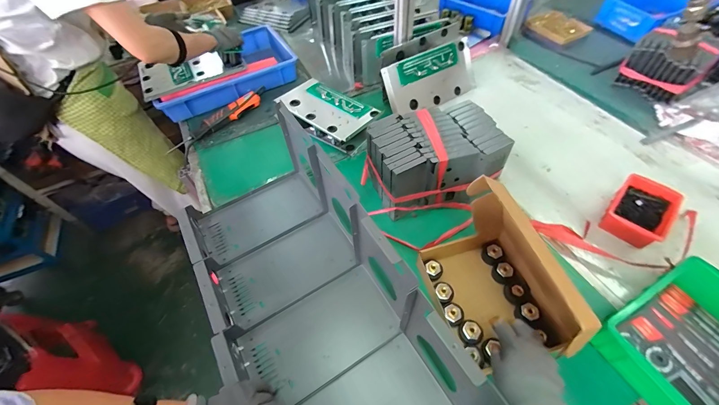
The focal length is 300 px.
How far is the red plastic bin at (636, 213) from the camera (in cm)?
63.3
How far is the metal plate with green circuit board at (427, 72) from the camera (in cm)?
87.5
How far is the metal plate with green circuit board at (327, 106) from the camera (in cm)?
83.4
